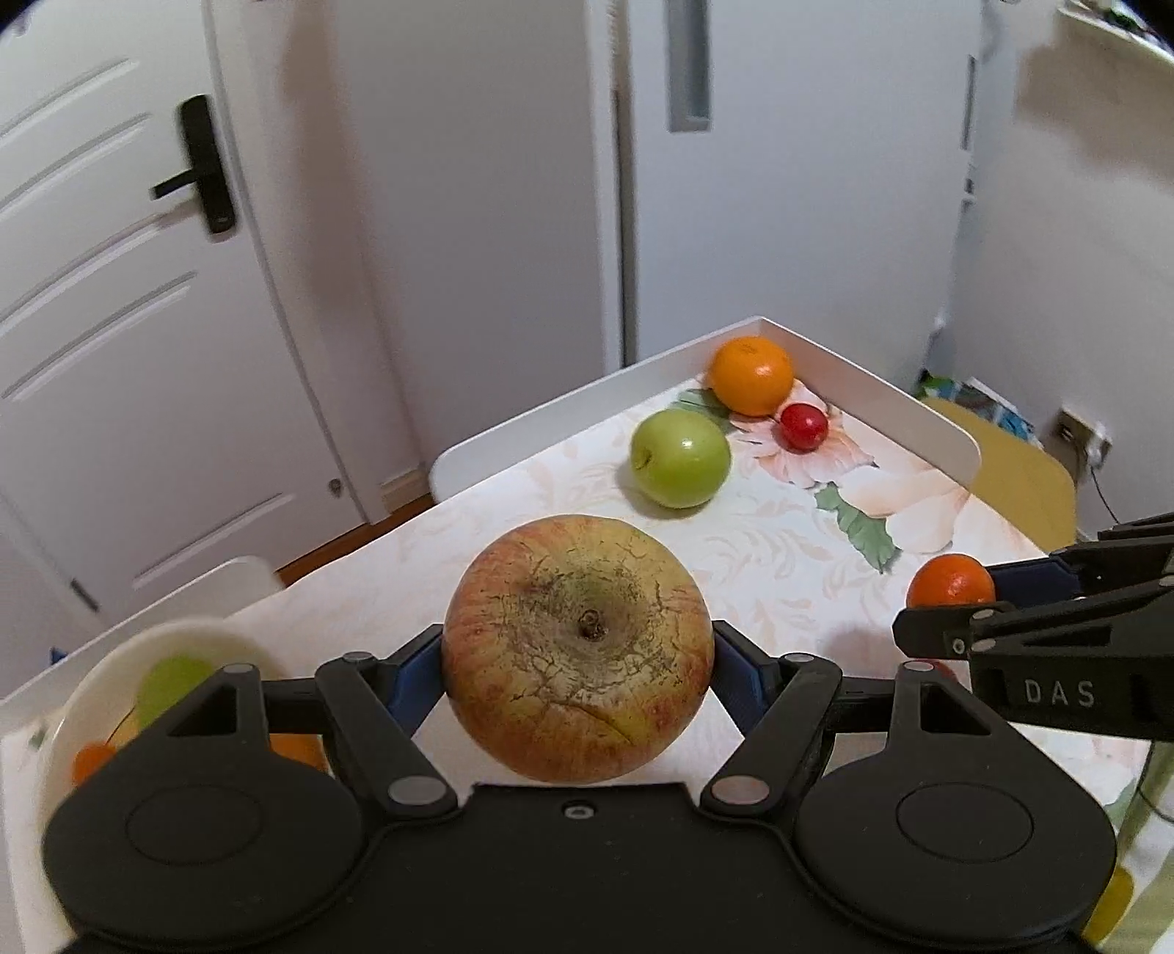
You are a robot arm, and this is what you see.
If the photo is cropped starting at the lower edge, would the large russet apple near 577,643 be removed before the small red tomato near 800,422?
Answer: yes
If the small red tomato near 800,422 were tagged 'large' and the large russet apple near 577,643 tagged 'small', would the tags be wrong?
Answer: yes
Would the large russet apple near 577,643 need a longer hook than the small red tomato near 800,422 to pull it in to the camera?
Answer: no
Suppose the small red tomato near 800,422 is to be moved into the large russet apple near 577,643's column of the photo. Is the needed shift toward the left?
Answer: yes
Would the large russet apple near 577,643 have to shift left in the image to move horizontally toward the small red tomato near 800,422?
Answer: no
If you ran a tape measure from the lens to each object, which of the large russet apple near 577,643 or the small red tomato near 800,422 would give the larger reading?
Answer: the small red tomato
